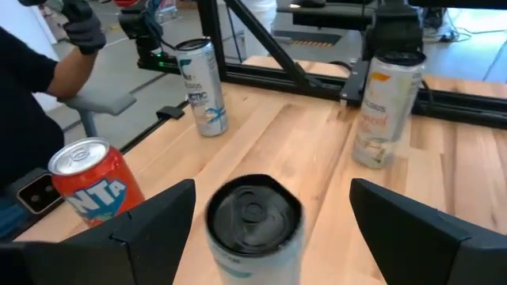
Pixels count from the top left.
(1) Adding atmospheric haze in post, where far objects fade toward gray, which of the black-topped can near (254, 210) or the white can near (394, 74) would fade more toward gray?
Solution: The white can.
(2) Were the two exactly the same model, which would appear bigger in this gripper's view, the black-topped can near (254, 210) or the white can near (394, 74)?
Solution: The black-topped can.
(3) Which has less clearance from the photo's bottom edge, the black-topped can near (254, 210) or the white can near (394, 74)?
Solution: The black-topped can.
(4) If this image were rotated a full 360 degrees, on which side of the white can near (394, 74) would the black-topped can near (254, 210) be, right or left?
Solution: Left.
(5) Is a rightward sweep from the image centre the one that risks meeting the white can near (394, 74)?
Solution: Yes.
